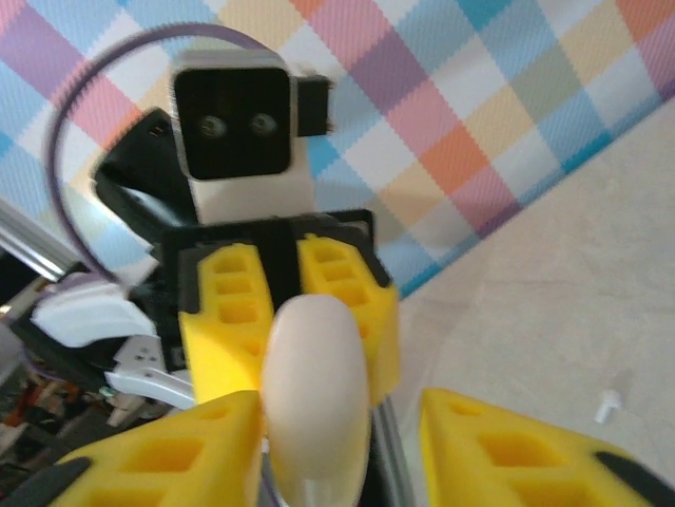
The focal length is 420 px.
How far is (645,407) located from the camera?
0.355 meters

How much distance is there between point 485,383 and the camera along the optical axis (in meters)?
0.486

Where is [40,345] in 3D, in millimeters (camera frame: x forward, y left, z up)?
(410, 292, -91)

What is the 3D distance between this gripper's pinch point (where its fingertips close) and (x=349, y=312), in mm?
23

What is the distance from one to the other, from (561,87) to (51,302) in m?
0.739

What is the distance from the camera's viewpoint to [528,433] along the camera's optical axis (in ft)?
0.228

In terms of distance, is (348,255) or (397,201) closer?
(348,255)

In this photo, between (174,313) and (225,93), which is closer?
(225,93)

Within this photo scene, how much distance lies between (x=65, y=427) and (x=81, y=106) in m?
3.788

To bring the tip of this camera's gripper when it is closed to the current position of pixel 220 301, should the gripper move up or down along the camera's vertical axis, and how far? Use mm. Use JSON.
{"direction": "up", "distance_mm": 21}

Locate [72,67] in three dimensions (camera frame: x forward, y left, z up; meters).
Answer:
(0.580, 0.368, 0.265)

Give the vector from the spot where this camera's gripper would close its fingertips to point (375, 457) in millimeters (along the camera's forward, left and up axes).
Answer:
(422, -53, -218)

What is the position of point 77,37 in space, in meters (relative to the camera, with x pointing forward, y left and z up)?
(0.564, 0.351, 0.299)

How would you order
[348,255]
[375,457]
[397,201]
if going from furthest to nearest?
[397,201]
[375,457]
[348,255]

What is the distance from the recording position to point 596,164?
612mm

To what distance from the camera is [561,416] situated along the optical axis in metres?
0.399

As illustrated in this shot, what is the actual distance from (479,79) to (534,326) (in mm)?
375

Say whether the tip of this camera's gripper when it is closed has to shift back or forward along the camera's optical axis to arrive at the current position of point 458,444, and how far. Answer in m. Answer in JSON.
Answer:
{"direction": "back", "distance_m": 0.026}

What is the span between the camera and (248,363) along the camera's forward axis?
10.3 centimetres

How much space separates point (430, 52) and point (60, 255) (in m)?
0.676

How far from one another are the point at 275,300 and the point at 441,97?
0.558 meters

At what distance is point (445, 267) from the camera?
30.06 inches

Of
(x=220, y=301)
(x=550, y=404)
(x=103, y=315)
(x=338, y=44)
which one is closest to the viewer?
(x=220, y=301)

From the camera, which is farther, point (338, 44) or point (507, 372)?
point (338, 44)

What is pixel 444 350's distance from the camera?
1.868ft

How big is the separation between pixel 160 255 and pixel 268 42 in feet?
1.695

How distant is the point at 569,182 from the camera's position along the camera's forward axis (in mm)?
626
